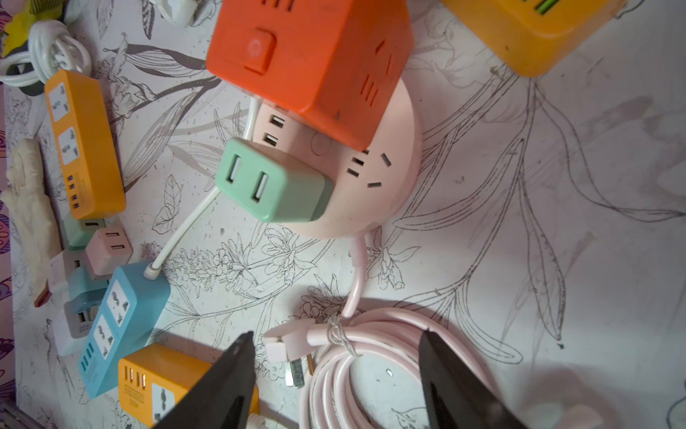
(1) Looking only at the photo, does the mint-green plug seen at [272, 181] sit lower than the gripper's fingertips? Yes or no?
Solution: No.
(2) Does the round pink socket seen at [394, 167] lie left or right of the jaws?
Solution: right
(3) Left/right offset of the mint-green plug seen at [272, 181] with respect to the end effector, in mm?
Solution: left by 28
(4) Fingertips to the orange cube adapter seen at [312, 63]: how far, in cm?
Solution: 9.7
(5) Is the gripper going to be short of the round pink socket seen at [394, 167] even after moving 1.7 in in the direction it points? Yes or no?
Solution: Yes.
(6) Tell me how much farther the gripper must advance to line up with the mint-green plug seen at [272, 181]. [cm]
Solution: 3.3
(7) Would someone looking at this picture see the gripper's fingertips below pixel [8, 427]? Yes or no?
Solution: No.
